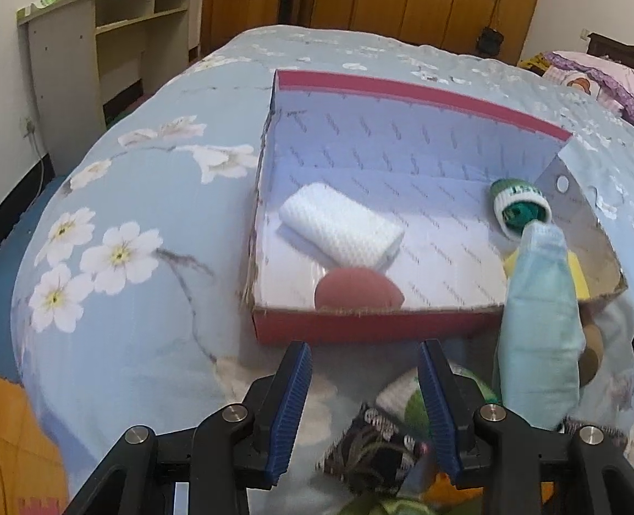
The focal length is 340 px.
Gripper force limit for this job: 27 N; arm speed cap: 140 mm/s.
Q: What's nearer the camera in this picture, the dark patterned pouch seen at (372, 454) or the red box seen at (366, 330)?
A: The closer one is the dark patterned pouch.
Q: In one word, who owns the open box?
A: Unknown
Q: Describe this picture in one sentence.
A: A black two-fingered gripper reaches toward an open box holding a white roll and a few other small items, with more things lying in front of it on a blue flowered bedspread.
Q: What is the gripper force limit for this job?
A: The gripper force limit is 27 N.
